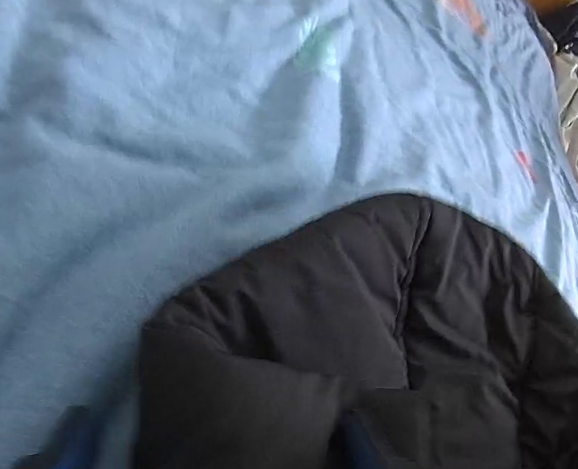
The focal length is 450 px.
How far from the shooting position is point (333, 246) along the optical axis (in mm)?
155

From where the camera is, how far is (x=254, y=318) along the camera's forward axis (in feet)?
0.42

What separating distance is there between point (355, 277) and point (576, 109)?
122.8 centimetres

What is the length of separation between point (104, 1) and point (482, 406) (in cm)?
30.4

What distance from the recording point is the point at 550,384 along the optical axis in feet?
0.66

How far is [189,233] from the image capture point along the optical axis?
0.586 feet

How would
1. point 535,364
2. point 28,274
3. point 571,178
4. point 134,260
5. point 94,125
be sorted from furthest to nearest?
point 571,178 → point 535,364 → point 94,125 → point 134,260 → point 28,274

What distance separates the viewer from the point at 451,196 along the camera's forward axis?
0.35m

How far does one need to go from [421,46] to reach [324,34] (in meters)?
0.21

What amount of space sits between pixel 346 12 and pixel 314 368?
0.42m

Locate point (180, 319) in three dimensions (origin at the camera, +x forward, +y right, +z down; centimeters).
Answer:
(12.5, -3.1, 2.4)

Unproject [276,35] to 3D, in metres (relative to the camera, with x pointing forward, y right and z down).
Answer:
(0.324, -0.005, -0.154)

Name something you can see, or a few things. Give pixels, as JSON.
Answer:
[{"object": "black puffer jacket", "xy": [324, 383]}]

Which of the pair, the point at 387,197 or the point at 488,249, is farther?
the point at 488,249

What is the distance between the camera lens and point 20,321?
0.406 feet

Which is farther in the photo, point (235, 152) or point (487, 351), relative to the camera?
point (235, 152)

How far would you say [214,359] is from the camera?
0.11 meters

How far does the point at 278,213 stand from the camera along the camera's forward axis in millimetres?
219
